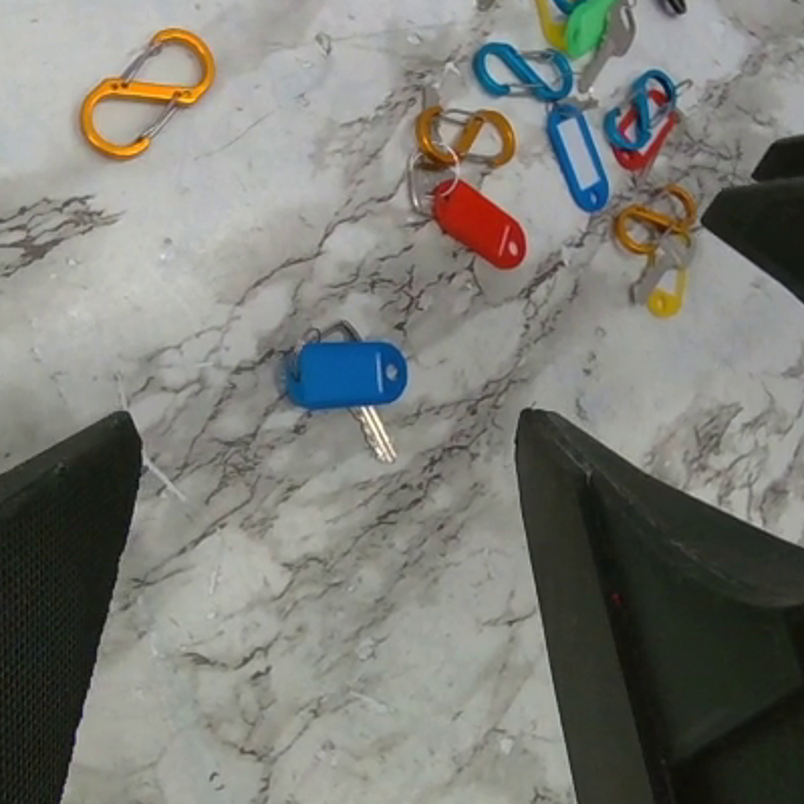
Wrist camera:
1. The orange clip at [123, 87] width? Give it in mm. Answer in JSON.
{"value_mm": 20}
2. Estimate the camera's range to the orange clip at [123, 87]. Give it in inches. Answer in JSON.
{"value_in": 9.4}
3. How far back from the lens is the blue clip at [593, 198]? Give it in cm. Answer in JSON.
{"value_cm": 34.8}
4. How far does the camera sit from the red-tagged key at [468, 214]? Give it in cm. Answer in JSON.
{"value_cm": 30.4}
